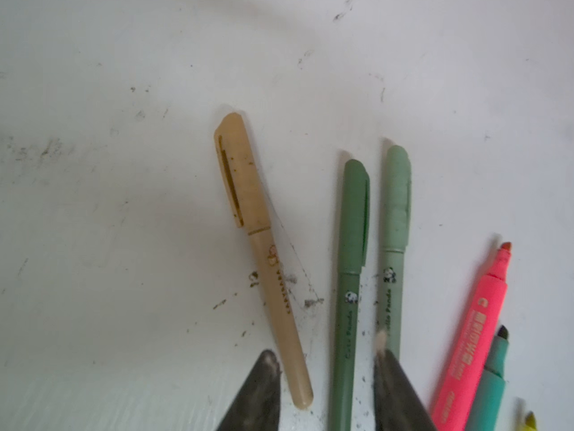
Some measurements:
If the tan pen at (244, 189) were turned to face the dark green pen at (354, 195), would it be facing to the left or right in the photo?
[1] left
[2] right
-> [2] right
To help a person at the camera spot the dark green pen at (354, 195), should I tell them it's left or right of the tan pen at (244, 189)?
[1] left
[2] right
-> [2] right
